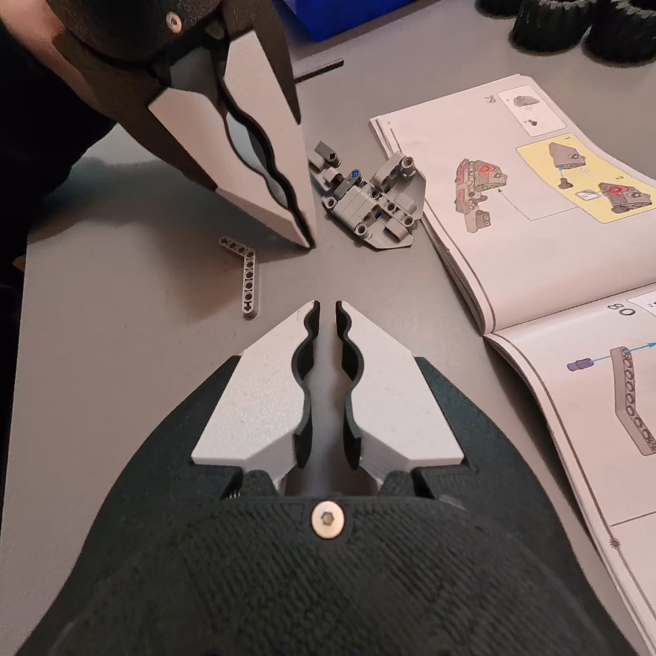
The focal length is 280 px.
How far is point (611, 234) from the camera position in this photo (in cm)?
15.0

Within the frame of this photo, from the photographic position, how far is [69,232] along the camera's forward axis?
0.23 m

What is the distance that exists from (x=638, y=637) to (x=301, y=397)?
0.16 meters

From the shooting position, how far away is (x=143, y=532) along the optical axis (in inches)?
2.01

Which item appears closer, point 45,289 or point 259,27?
point 259,27

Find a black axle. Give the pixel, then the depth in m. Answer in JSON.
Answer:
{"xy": [319, 69], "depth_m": 0.257}

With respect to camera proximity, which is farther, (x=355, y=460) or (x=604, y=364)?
(x=604, y=364)

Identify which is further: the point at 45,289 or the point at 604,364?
the point at 45,289

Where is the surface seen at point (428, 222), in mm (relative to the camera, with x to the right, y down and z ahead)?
(66, -69, 179)

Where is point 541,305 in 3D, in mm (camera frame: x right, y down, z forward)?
(114, -12, 147)

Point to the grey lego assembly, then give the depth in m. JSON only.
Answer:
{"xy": [376, 206], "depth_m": 0.180}

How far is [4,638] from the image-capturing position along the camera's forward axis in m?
0.13

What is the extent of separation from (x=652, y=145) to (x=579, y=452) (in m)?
0.22

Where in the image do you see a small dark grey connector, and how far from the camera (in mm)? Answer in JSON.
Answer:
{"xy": [328, 154], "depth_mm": 193}

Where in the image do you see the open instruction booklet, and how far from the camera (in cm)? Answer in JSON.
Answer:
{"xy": [532, 230], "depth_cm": 16.1}

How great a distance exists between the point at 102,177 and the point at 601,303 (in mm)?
381

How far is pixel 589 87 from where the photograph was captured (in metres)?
0.21

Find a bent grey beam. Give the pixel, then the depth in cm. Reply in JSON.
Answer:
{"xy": [248, 277], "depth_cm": 18.4}

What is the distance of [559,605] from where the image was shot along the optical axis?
4.1 cm

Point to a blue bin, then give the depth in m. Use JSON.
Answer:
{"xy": [319, 17], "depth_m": 0.260}

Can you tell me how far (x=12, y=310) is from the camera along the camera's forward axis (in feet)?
0.72

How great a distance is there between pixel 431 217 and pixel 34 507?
287mm

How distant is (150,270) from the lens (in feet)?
0.66
